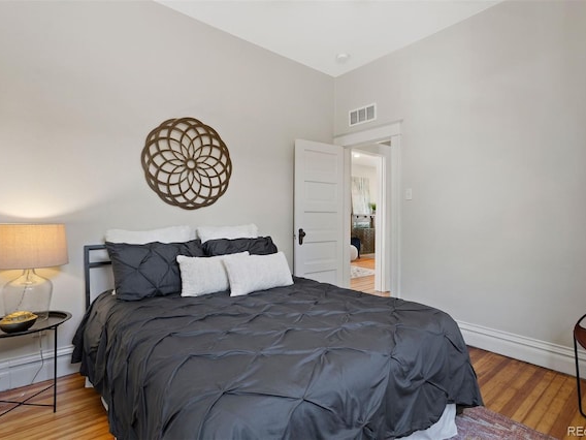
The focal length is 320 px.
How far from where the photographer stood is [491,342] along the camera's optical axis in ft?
8.98

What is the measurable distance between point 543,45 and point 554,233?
4.83ft

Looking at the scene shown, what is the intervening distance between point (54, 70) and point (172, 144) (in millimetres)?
931

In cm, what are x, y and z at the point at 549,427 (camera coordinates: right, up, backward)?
(141, -113, -171)

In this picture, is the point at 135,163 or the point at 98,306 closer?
the point at 98,306

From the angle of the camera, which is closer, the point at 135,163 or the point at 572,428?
the point at 572,428

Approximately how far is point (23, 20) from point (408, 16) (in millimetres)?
3017

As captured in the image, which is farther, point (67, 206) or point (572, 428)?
point (67, 206)

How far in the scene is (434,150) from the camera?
315 centimetres

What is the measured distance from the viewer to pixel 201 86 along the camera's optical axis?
3118 millimetres

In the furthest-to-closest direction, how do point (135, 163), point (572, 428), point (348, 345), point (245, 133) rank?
point (245, 133)
point (135, 163)
point (572, 428)
point (348, 345)

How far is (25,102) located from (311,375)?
103 inches

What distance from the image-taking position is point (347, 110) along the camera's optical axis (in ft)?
13.3

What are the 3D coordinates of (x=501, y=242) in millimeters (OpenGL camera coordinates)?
(1792, -190, -2688)

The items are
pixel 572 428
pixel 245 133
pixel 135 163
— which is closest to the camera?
pixel 572 428

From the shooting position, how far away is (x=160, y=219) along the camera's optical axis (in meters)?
2.86

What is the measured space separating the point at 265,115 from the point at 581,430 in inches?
139

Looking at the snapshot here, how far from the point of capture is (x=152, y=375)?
3.96 ft

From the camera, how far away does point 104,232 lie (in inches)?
102

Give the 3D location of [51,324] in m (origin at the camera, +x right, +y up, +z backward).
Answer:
(-1.46, -0.63, -2.00)

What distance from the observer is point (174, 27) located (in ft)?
9.66

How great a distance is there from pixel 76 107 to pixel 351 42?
2627 millimetres

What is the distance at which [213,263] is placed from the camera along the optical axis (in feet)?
7.63
